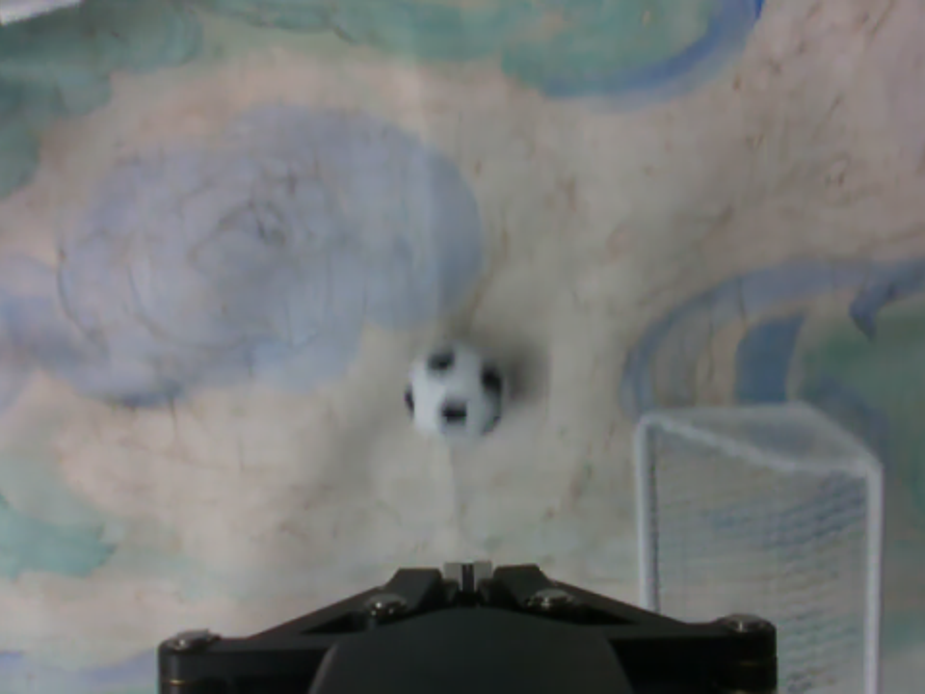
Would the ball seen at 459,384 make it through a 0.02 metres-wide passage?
Nope
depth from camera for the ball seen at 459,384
307 millimetres
